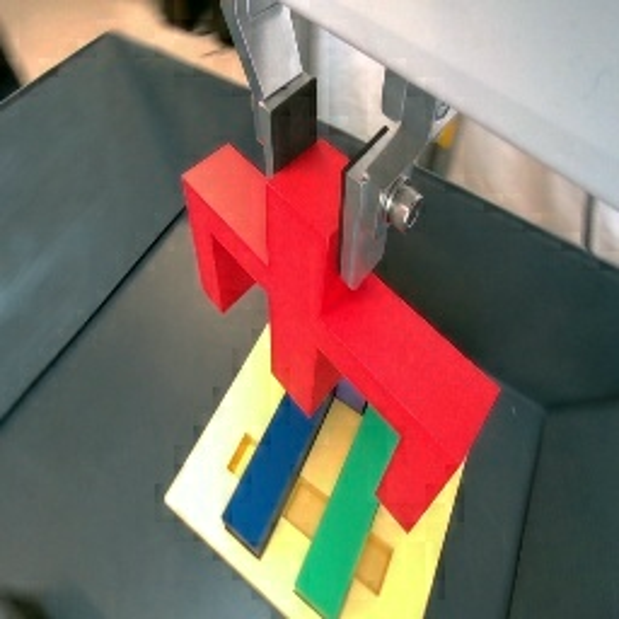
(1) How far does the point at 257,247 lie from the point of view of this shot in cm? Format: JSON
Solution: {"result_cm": 17}
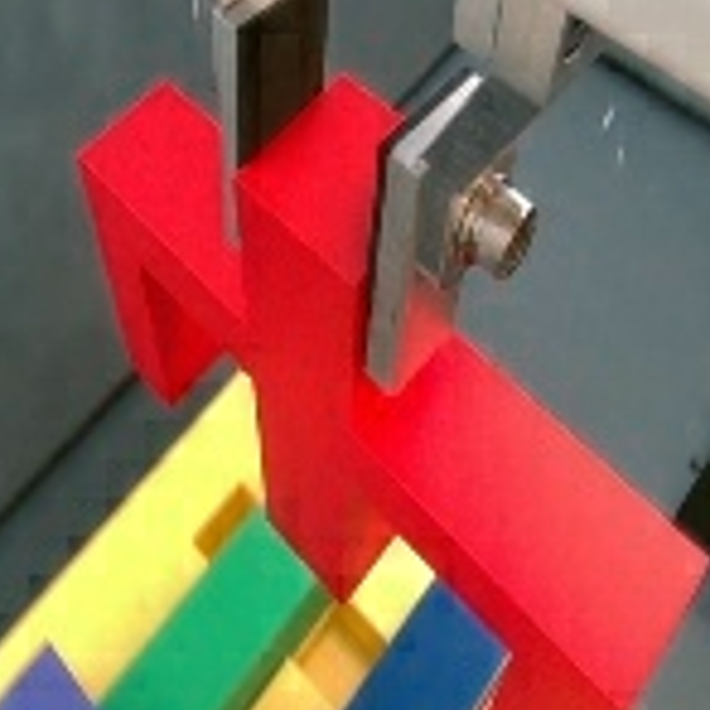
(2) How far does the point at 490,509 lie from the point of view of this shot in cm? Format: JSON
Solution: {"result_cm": 16}
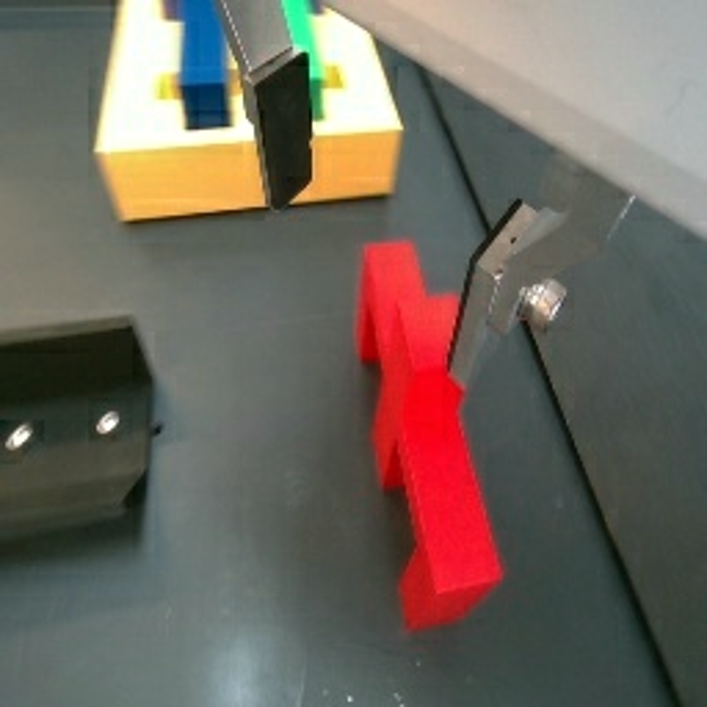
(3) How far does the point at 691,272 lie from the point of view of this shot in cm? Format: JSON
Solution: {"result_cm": 26}
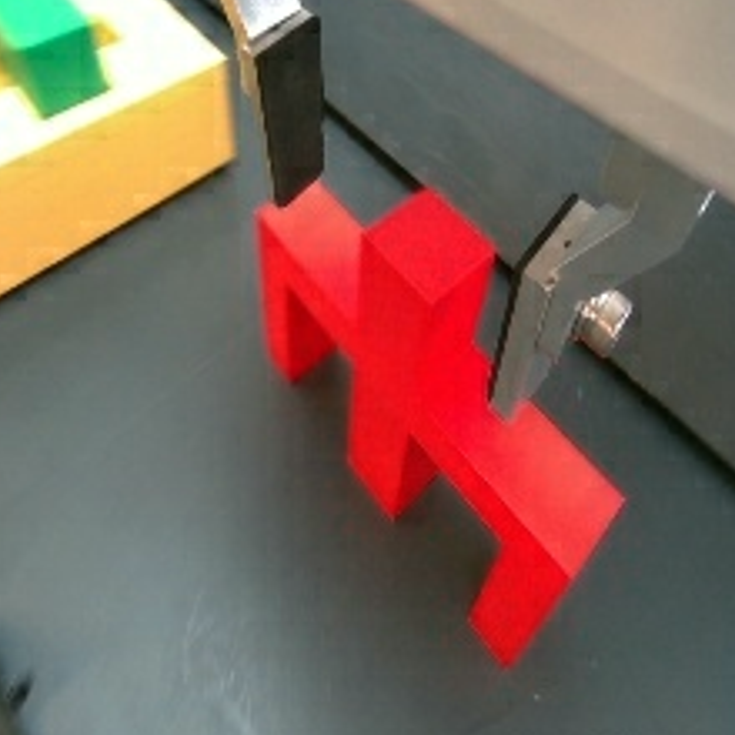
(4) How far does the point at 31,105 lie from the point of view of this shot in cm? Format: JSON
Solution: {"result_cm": 26}
